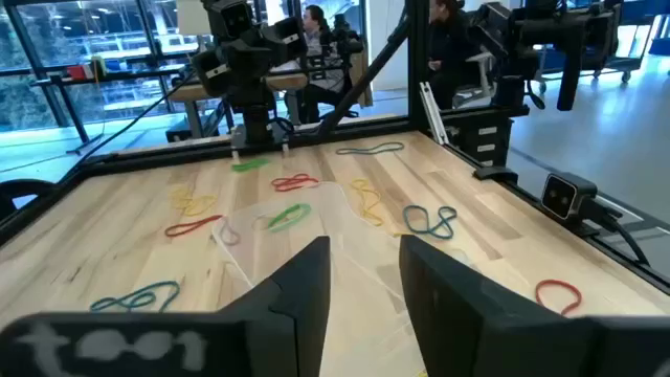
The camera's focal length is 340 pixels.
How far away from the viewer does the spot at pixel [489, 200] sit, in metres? 0.473 metres
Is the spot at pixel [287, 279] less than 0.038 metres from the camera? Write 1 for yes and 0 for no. 0
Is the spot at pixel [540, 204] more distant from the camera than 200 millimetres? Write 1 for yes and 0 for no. 1
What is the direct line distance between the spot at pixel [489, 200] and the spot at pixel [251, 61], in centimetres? 39.7 centimetres
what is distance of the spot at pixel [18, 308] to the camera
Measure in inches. 13.8 inches
